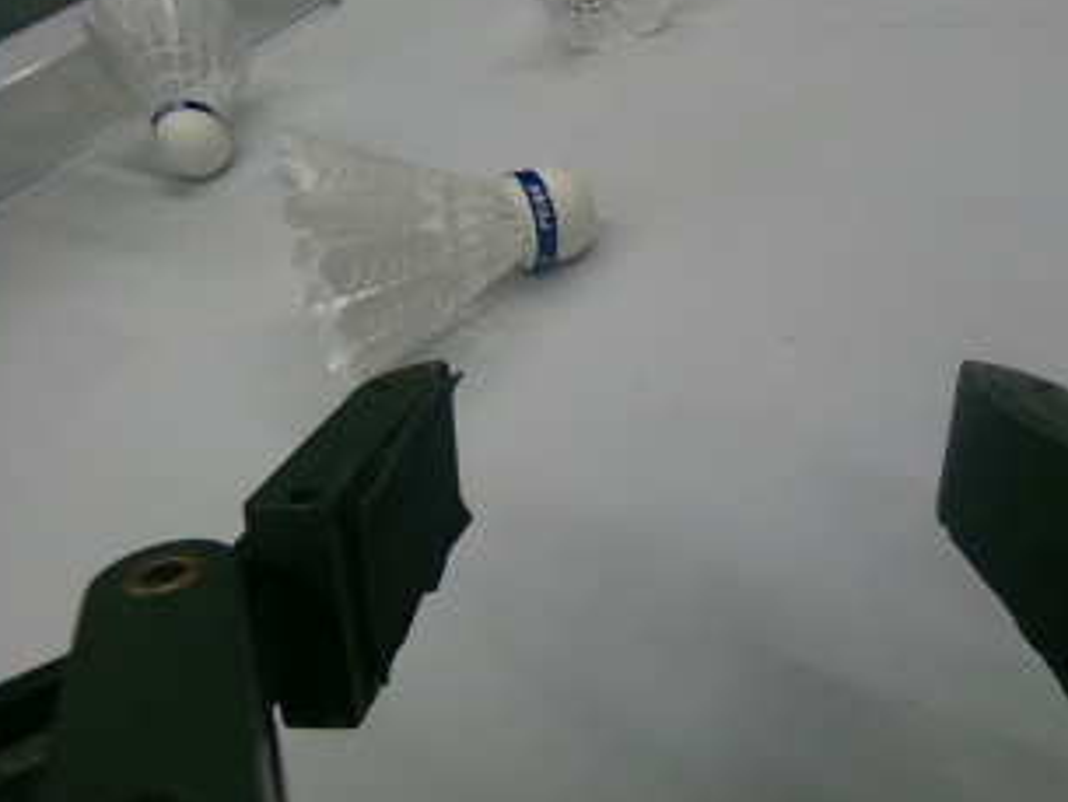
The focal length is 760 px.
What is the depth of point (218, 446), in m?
0.187
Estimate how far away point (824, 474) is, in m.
0.150
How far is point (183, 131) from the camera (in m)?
0.283
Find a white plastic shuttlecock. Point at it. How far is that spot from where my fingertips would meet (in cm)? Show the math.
Where the fingertips would meet: at (700, 436), depth ≈ 11.2 cm
White plastic shuttlecock: at (607, 8), depth ≈ 32.1 cm
Forward = object depth - fingertip depth = 32.1 - 11.2 = 20.9 cm
Right of the fingertips ≈ -2.2 cm
Down from the fingertips ≈ -16.9 cm
Straight-line distance = √(forward² + right² + down²) = √(20.9² + (-2.2)² + (-16.9)²) = 27.0 cm
